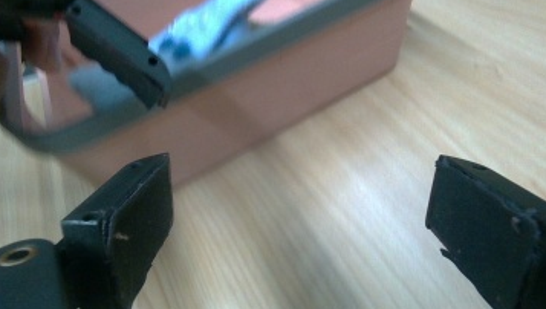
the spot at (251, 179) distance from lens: 22cm.
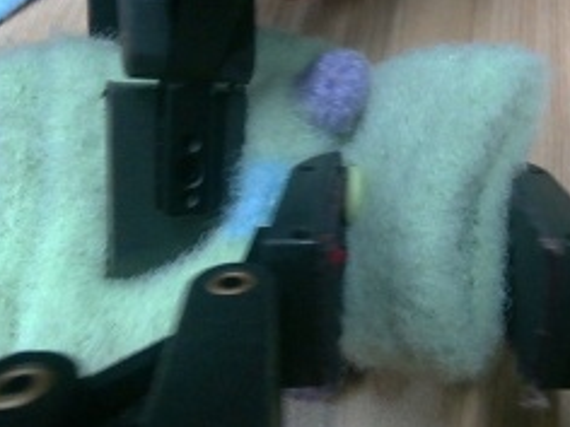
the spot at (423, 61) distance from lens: 9cm.
